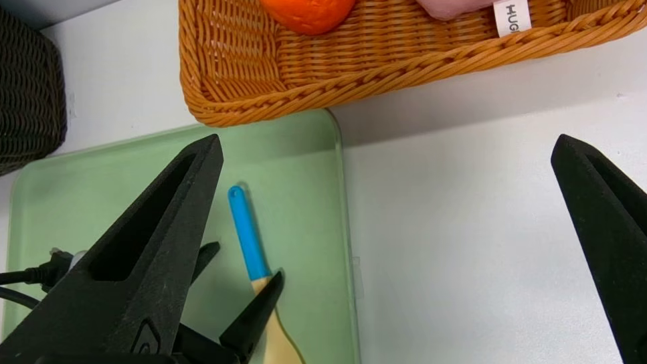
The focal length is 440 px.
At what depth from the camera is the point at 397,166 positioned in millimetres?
328

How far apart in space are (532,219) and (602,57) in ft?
0.393

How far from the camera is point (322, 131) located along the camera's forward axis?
35.4 cm

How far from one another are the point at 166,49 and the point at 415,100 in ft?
0.868

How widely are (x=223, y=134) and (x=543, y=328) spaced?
295 mm

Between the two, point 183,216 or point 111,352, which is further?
point 183,216

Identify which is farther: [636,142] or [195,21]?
[195,21]

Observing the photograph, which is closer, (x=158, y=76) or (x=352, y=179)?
(x=352, y=179)

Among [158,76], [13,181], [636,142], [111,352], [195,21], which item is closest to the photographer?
[111,352]

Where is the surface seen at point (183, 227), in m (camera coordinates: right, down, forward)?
(-0.030, 0.010, 0.097)

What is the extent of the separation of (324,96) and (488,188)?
0.435 feet

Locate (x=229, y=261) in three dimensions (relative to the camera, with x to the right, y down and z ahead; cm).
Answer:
(-7.9, 6.7, 37.4)

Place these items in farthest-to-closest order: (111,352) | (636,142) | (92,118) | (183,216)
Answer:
(92,118) > (636,142) > (183,216) > (111,352)

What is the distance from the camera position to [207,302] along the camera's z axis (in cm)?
37.7

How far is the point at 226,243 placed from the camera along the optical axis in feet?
1.240

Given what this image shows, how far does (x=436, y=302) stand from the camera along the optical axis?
0.302 m

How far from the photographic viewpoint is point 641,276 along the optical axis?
7.3 centimetres

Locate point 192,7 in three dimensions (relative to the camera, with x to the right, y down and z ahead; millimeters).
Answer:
(-95, -127, 316)

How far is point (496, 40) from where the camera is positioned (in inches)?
8.84

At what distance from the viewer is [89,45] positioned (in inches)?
19.23

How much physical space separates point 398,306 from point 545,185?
0.434 ft

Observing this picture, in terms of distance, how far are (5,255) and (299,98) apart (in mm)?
426

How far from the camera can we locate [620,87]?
27.2cm
